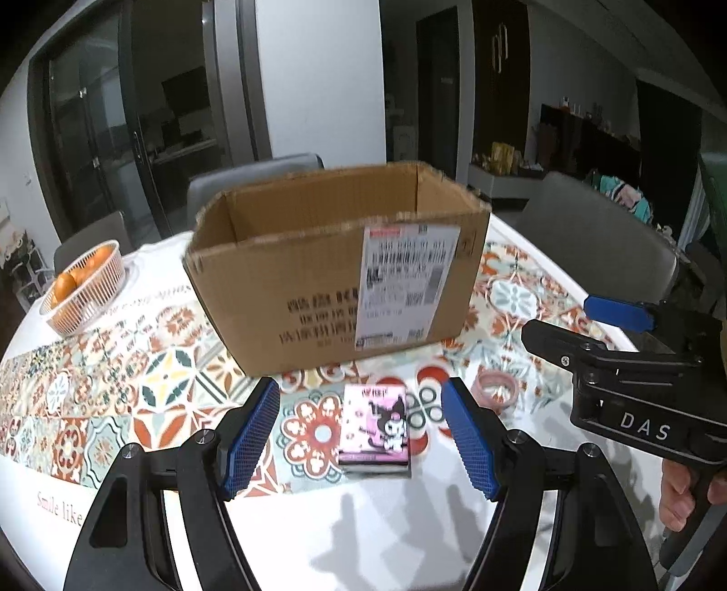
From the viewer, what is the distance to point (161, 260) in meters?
0.47

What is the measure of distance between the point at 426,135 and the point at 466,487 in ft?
11.52

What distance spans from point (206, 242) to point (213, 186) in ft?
1.61

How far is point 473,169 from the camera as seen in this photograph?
208.0cm

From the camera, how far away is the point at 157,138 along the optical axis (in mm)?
2325

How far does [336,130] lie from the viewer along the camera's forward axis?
3.814 ft

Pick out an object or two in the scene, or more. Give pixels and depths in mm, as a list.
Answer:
- pink packet (375, 428): 194 mm
- cardboard box (336, 267): 191 mm
- counter (410, 523): 159 mm

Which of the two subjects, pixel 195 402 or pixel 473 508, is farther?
pixel 195 402

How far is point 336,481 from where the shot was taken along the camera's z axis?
0.619 ft

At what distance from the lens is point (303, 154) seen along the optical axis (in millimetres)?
596

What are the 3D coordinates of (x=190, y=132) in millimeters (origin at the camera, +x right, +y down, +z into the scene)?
(-2086, -2169, 2449)

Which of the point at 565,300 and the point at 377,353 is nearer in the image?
the point at 377,353

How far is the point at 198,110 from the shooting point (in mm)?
2302

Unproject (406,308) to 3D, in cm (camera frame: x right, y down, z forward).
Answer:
(4.0, 0.0, 23.5)

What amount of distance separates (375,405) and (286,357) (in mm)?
93

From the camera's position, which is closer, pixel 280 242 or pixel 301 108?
pixel 280 242

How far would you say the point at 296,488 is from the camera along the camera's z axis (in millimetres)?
183

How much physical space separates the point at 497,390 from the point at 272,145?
1366mm
